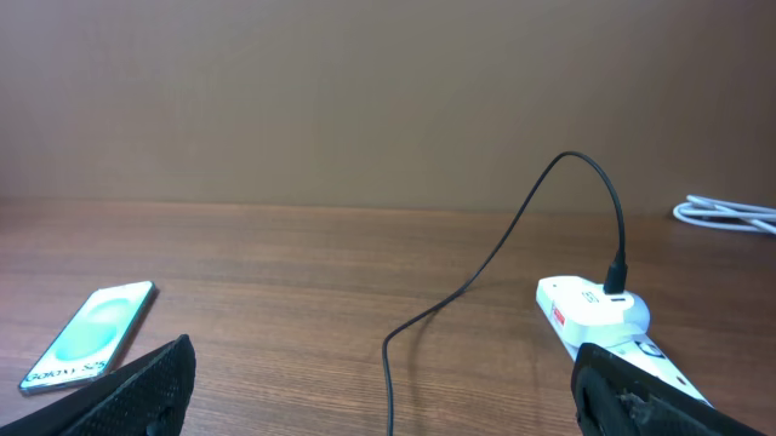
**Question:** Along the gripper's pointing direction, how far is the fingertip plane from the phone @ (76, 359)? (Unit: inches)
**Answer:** 7.5 in

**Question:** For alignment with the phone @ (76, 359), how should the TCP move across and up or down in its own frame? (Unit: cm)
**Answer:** left 27.7 cm, down 19.1 cm

